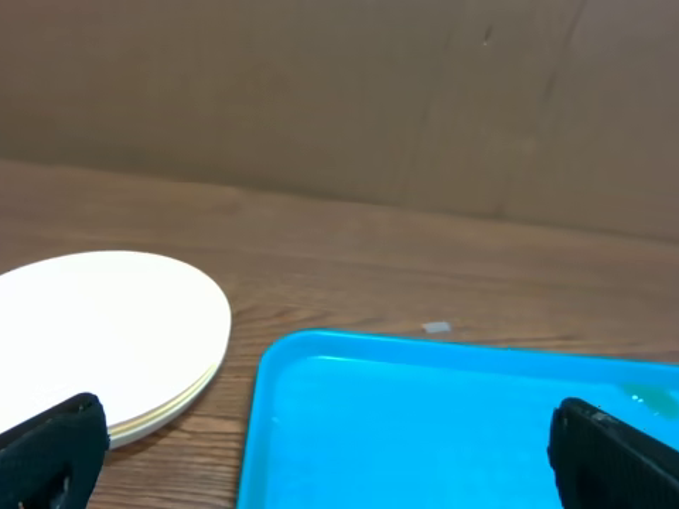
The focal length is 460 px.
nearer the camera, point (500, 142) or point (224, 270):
point (224, 270)
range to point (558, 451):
9.4 cm
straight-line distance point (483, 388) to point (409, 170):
33.8 cm
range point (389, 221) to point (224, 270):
24.0 cm
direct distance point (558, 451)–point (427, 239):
47.1 cm
